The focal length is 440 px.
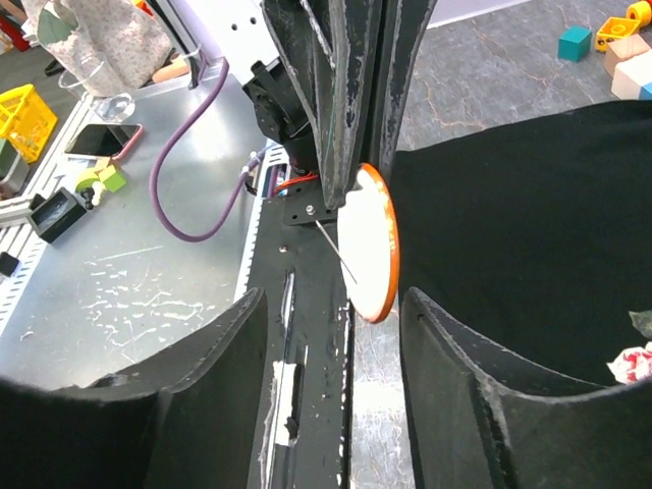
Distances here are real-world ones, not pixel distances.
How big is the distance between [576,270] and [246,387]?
0.34 metres

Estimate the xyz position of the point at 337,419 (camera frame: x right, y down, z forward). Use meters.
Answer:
(0.010, 0.144, 0.362)

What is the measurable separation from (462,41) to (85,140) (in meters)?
0.62

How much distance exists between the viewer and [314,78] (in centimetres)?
13.9

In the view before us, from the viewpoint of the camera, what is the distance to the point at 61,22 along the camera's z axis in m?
0.72

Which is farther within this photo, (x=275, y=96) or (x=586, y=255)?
(x=275, y=96)

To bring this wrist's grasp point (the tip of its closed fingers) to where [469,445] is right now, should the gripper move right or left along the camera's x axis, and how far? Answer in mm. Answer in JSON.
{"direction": "right", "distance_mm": 19}

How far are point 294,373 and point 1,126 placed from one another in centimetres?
296.4

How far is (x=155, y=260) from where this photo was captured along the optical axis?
54.6 cm

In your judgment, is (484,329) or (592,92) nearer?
(484,329)

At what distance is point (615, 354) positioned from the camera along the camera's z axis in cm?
31.5

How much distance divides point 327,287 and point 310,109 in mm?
310

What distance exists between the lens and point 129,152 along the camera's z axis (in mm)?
707

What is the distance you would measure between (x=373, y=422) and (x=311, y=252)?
7.34 inches

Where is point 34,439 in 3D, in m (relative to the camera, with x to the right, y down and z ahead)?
(-0.026, 0.017, 0.039)

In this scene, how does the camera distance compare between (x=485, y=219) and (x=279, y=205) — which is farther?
(x=279, y=205)

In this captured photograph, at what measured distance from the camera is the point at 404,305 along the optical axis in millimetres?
131

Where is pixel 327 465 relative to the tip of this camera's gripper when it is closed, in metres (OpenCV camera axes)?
(-0.002, 0.156, 0.195)

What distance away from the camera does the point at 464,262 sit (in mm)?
397

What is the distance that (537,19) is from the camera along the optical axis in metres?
0.56

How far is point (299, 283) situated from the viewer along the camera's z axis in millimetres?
451

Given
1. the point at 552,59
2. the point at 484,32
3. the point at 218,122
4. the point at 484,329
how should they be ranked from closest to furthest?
the point at 484,329 → the point at 552,59 → the point at 484,32 → the point at 218,122

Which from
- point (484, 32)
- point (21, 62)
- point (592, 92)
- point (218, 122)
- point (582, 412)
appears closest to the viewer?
point (582, 412)

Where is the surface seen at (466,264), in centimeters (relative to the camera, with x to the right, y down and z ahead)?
(12.7, 1.8, 39.6)

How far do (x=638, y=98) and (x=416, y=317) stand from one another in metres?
0.44

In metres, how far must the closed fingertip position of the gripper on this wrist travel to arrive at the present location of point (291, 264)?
0.32

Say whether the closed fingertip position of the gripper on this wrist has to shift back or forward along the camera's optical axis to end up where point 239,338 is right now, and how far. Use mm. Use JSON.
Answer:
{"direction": "back", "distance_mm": 49}
